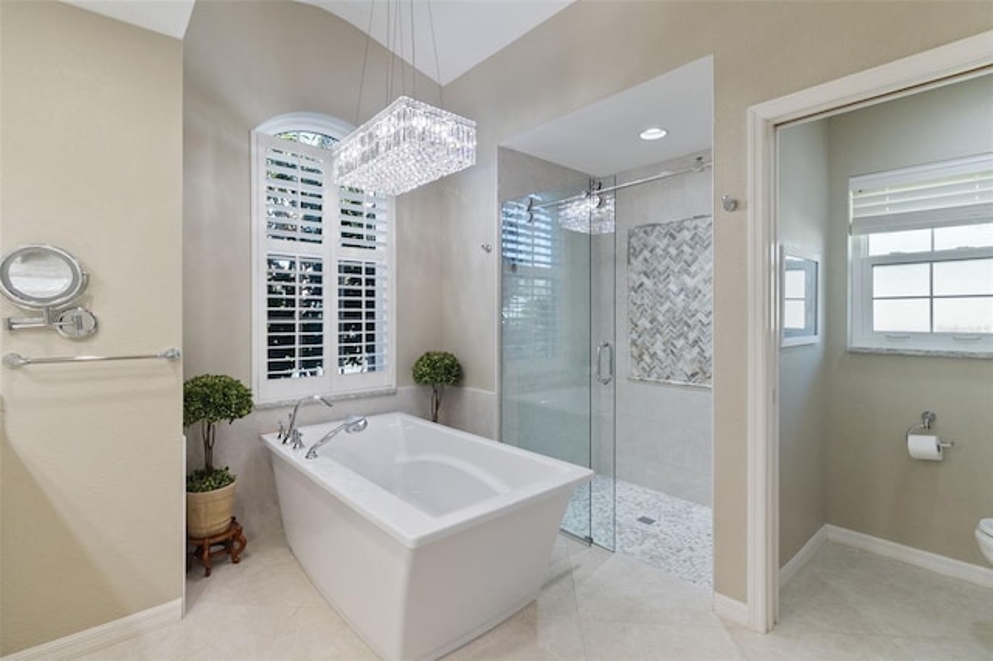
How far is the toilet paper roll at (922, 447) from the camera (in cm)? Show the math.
Edges: (906, 446), (943, 446)
True size ≈ 20.2 cm
Size in pixels = 943 − 906 = 37 px
Focal length ≈ 470 px
Depth = focal length × true size / size in pixels = 470 × 20.2 / 37 = 256.6 cm
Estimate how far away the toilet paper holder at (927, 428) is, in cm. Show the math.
Edges: (905, 440), (952, 440)
True size ≈ 26.5 cm
Size in pixels = 952 − 905 = 47 px
Depth = focal length × true size / size in pixels = 470 × 26.5 / 47 = 265.0 cm
